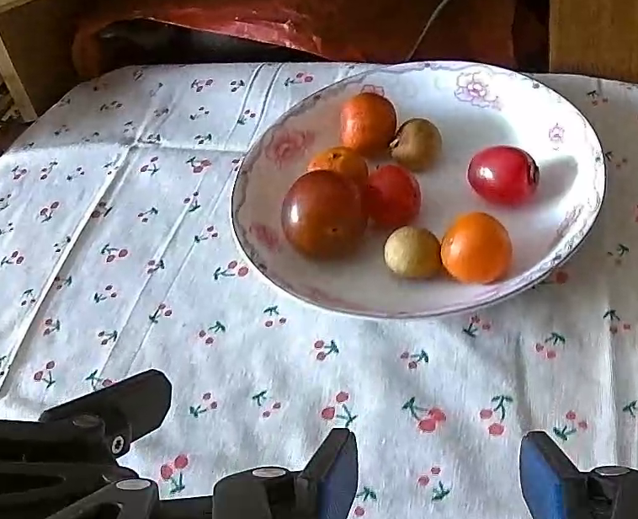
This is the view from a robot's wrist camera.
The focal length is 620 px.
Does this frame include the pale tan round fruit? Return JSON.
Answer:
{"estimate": true}
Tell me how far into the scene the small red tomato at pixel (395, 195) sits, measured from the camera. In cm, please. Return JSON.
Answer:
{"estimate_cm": 29.3}
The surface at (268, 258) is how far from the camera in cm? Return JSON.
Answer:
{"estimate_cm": 28.7}
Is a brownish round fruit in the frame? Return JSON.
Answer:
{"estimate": true}
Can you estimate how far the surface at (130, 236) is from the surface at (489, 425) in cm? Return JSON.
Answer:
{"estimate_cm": 23.1}
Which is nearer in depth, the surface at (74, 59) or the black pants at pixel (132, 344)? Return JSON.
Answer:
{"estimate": null}
